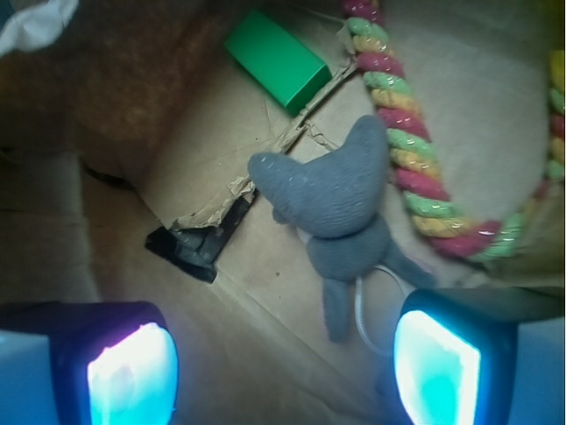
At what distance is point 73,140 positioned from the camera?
14.3cm

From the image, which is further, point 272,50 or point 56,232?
point 272,50

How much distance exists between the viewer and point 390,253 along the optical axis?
13.1cm

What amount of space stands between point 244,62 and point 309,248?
0.360 ft

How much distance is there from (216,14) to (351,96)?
107mm

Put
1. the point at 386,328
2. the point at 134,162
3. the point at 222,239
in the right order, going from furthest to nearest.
1. the point at 134,162
2. the point at 222,239
3. the point at 386,328

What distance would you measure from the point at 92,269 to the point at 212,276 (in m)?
0.06

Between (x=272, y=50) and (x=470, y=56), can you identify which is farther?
(x=272, y=50)

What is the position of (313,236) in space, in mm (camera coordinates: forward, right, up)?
(121, 18, -8)

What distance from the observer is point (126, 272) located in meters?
0.15

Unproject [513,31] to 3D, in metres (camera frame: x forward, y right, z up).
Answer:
(0.113, 0.107, 0.081)

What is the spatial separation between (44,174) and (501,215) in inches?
8.00

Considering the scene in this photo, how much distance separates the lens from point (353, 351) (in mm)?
137

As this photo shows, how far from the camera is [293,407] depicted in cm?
12.9

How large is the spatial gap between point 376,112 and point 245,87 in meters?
0.08

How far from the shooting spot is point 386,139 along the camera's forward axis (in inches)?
4.77

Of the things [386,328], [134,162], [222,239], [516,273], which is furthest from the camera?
[134,162]

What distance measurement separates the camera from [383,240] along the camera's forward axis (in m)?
0.13

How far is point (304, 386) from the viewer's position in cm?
13.7

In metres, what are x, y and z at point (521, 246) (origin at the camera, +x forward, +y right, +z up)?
(0.098, 0.091, -0.011)

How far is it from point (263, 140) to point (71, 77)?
107 millimetres

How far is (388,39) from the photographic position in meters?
0.14
